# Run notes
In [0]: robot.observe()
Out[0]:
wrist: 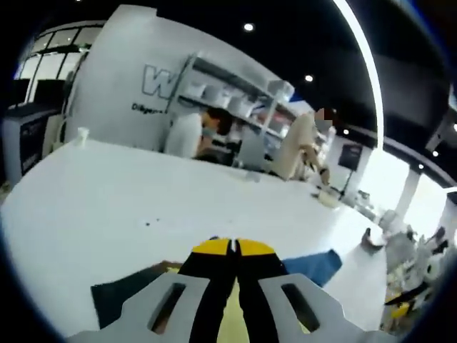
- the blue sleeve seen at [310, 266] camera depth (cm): 33.0
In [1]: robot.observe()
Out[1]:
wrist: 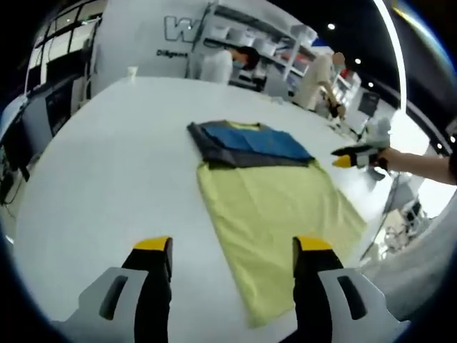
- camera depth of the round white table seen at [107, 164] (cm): 20.1
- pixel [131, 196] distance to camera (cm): 18.0
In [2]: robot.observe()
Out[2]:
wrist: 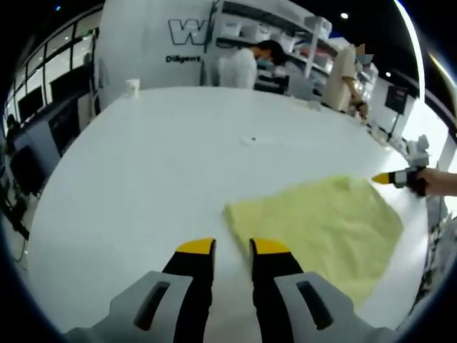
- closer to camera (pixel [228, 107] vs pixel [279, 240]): pixel [279, 240]
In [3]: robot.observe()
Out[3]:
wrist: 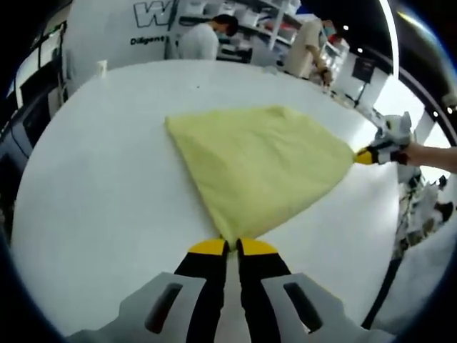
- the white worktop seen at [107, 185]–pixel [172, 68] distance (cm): 64.9
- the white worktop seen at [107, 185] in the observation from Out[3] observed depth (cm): 13.6
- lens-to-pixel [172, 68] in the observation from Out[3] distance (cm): 53.6
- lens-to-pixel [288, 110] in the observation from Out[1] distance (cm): 99.7
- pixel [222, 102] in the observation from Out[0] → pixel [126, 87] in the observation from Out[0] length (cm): 155.5
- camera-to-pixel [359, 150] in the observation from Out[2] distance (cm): 47.4
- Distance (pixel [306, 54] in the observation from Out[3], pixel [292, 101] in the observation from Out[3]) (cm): 122.0
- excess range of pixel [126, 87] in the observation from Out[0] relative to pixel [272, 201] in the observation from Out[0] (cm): 83.9
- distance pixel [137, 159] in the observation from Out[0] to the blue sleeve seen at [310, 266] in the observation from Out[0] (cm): 81.8
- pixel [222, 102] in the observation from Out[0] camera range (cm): 205.2
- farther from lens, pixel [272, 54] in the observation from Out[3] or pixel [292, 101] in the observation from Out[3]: pixel [272, 54] in the observation from Out[3]
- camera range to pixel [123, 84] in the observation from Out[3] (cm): 35.5
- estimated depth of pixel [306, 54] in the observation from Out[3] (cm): 104.9
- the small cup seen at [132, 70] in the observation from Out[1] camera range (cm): 58.0
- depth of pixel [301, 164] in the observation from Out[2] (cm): 30.3
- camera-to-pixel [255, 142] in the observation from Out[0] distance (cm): 257.7
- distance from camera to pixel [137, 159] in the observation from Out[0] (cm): 63.0
